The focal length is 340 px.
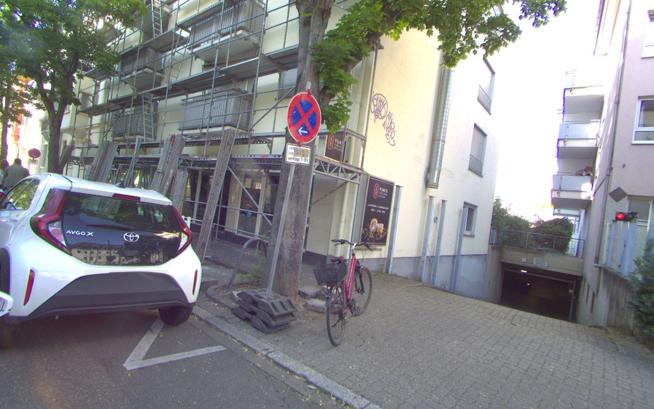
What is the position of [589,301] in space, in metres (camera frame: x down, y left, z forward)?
(3.68, -11.38, 14.68)

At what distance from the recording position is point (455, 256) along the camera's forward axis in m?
13.5

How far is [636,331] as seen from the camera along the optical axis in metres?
5.52

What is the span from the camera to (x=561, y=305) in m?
25.2

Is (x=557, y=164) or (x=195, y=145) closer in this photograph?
(x=195, y=145)

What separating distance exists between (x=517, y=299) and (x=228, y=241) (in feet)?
76.1

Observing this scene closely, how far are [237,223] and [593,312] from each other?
13.3 meters

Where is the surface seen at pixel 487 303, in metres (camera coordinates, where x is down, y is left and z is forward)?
(4.49, -8.26, 17.47)

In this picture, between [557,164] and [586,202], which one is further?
[557,164]

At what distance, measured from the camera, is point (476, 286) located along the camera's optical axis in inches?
631

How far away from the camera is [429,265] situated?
451 inches

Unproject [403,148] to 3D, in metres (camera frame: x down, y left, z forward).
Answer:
(-1.72, -2.06, 9.28)

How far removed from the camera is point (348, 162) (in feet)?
26.1

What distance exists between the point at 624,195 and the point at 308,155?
11.7m

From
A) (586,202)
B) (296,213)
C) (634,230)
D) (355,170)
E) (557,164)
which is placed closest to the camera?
(296,213)

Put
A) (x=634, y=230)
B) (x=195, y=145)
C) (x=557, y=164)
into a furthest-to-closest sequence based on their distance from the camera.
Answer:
(x=557, y=164) → (x=195, y=145) → (x=634, y=230)

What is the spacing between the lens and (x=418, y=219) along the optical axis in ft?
34.3

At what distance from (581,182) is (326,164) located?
17.3 metres

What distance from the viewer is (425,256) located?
10585 millimetres

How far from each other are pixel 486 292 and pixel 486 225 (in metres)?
3.36

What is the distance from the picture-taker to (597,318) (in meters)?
10.5

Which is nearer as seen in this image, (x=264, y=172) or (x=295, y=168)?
(x=295, y=168)

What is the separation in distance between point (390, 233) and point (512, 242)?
15.0 metres
